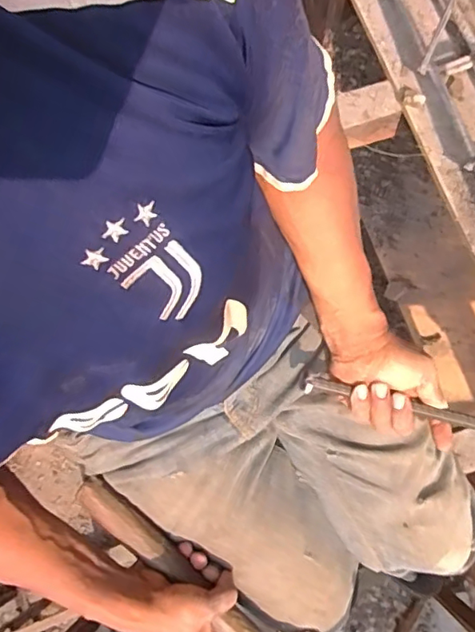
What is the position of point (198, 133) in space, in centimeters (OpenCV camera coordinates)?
(-1.6, -7.5, 22.5)

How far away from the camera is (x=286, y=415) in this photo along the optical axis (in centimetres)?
57.9

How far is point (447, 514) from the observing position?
1.834ft

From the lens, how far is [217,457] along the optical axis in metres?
0.56

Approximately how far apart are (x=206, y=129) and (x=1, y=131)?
0.272ft

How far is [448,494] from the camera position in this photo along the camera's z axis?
568mm

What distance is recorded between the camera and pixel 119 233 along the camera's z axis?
222mm

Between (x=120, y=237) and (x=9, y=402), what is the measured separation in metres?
0.11

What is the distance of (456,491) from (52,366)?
1.555ft

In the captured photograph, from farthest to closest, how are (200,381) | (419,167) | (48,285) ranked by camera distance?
(419,167), (200,381), (48,285)

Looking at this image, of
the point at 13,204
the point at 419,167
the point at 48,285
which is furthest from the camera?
the point at 419,167

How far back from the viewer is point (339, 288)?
48.0 centimetres

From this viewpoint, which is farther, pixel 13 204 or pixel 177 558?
pixel 177 558

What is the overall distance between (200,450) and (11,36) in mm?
440

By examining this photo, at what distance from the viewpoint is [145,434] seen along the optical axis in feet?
1.64

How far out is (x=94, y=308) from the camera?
24.4cm

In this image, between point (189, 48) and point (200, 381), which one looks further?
point (200, 381)

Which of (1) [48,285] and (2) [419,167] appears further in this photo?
(2) [419,167]

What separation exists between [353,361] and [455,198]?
1.098 ft

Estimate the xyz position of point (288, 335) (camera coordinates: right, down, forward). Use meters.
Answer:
(0.051, 0.019, 0.545)

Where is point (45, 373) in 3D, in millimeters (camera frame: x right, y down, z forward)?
(-94, 28, 274)

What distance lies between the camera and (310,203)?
17.44 inches

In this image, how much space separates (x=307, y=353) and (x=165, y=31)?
0.40 m
